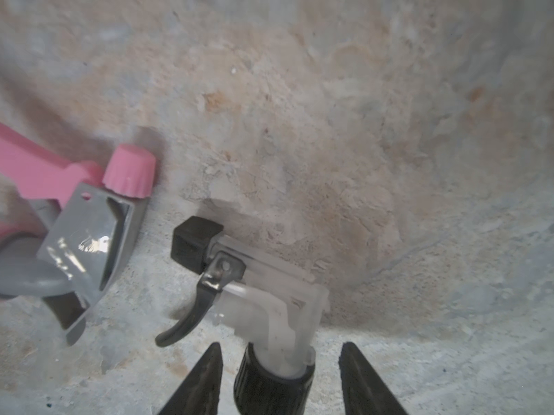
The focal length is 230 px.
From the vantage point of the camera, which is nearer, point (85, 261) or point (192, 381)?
point (192, 381)

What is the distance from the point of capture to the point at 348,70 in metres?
0.085

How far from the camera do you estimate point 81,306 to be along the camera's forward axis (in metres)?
0.103

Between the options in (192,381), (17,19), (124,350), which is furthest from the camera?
(124,350)

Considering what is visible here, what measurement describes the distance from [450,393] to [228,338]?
11.7cm

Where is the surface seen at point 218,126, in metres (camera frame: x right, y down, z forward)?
(-0.023, -0.029, 0.093)

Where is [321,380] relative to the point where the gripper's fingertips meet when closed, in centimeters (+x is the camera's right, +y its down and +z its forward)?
(2.1, 2.9, 2.5)

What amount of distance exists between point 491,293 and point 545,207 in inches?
1.50

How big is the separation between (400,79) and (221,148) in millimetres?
70

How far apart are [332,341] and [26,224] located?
155mm

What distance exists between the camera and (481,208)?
91 millimetres

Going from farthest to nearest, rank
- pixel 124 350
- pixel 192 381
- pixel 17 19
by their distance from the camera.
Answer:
pixel 124 350 > pixel 17 19 > pixel 192 381

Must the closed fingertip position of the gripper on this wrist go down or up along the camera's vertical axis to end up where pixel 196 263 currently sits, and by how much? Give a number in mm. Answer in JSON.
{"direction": "up", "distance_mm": 35}

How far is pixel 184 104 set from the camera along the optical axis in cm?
9.3

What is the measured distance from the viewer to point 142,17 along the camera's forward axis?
0.286 ft

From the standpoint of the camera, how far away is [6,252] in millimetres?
94

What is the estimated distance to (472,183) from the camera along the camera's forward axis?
89mm

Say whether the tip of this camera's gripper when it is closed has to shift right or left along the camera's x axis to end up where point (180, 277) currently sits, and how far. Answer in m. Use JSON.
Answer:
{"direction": "left", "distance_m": 0.048}

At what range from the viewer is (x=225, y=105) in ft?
0.300

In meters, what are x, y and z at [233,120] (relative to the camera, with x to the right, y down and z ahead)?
(-0.017, -0.031, 0.092)

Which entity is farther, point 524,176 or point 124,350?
point 124,350

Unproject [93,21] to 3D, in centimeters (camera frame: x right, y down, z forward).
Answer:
(-6.6, -6.2, 8.9)

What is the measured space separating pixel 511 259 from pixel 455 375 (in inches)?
2.35

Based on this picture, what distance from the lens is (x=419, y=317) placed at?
10.4 cm

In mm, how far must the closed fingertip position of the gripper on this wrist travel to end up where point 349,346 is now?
27

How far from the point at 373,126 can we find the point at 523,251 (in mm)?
80

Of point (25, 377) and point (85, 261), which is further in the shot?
point (25, 377)
